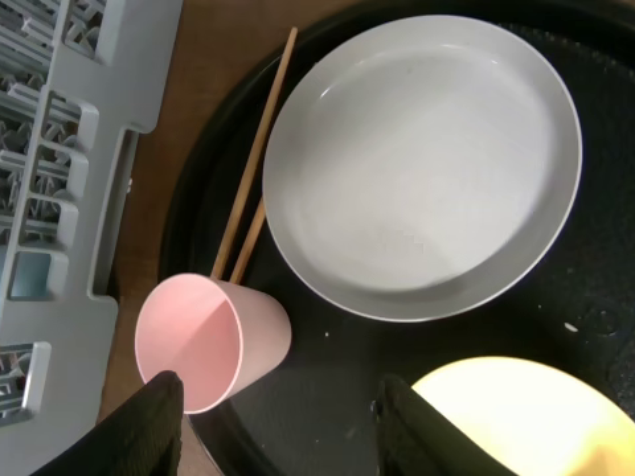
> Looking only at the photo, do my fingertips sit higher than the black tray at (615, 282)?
no
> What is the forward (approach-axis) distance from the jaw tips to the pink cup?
about 0.162 m
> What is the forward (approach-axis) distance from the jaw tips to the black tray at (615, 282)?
about 0.119 m
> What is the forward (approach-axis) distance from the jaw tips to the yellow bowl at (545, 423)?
about 0.092 m
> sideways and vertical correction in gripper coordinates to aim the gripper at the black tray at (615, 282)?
right by 0.175 m, then down by 0.041 m
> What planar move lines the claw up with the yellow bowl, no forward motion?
right by 0.141 m, then down by 0.111 m
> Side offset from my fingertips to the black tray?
right by 0.175 m
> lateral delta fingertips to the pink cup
left by 0.042 m
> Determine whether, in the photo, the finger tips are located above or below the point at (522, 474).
above
